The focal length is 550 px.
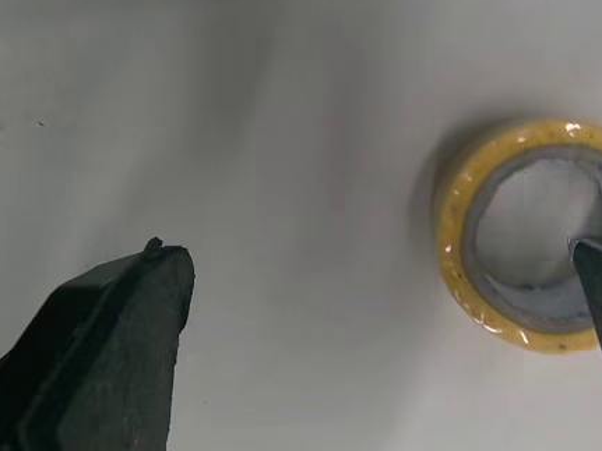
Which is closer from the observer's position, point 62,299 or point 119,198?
point 62,299

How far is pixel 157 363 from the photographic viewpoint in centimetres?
8.4

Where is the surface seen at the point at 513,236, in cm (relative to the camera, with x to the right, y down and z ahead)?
(4.1, 0.2, 10.4)

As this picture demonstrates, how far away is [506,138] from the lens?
9.6cm

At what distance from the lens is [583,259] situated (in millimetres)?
103

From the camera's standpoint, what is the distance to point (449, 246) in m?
0.10

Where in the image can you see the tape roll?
[555, 233]

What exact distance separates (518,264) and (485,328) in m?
0.01

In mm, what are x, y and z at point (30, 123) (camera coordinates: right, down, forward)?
(-53, -20, 111)

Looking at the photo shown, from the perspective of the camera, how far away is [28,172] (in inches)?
4.46

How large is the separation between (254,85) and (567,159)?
6.0 cm

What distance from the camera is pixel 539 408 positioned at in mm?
107

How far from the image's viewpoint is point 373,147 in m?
0.10

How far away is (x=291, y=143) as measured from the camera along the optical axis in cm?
10.6

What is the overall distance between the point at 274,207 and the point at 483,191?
0.132 feet

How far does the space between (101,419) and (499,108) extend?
8.1 centimetres

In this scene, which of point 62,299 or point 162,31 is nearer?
point 62,299
